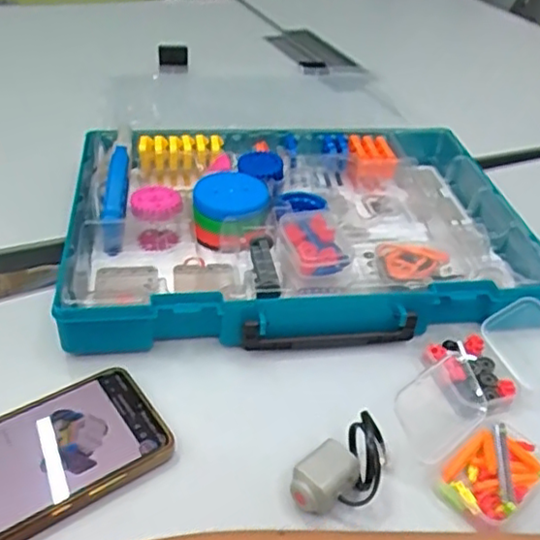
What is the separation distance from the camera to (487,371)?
41.4 cm

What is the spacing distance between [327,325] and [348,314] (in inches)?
0.64

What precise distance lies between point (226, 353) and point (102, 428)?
0.10m

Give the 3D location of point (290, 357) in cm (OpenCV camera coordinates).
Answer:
(1.4, 5.8, 42.3)

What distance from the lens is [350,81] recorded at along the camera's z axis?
0.79m

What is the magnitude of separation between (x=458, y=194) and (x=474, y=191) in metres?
0.05

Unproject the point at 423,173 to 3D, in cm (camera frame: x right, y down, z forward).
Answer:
(14.8, -9.4, 61.0)

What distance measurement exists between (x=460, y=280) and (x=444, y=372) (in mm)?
80

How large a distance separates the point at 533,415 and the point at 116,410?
257 millimetres

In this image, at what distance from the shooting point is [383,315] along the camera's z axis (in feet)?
1.42

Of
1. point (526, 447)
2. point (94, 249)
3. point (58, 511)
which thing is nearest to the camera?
point (58, 511)

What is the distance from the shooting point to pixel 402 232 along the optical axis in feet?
1.76

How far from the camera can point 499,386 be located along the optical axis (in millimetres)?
404

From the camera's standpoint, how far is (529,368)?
1.385 ft

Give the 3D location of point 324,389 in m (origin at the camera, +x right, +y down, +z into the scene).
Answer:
(0.035, 0.076, 0.406)

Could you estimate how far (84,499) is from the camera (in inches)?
13.46

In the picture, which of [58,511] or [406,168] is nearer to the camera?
[58,511]

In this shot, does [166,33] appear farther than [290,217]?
Yes

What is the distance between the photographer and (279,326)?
42.5cm

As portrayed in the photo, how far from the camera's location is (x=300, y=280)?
0.47 m

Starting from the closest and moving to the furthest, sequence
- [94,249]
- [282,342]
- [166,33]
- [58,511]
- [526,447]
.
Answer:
[58,511] < [526,447] < [282,342] < [94,249] < [166,33]

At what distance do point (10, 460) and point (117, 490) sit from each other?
63 mm

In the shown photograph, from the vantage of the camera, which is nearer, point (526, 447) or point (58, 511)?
point (58, 511)
